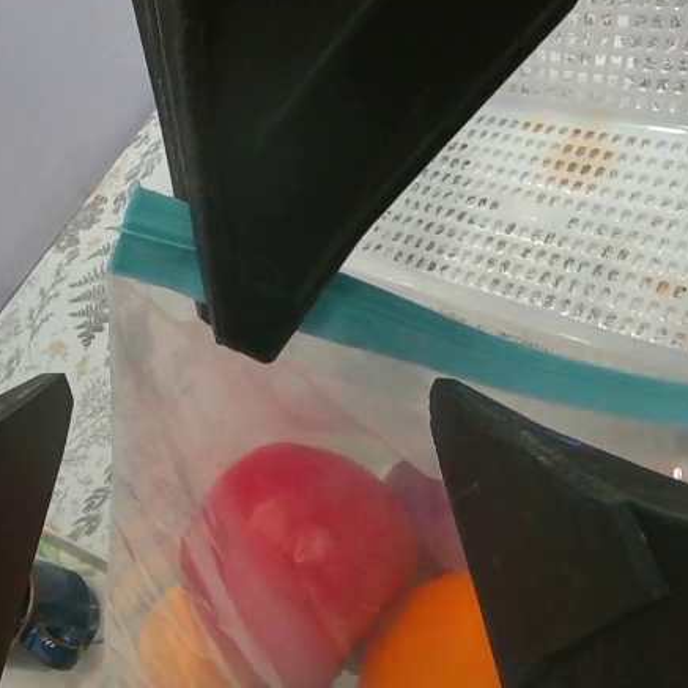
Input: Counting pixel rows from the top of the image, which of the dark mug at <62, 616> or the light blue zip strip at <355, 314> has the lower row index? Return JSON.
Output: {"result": "the light blue zip strip"}
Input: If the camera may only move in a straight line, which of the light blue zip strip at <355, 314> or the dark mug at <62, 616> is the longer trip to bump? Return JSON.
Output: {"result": "the dark mug"}
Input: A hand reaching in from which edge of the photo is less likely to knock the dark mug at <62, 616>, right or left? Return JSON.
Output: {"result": "right"}
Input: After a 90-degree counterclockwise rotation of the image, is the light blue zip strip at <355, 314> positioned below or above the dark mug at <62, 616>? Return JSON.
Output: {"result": "above"}
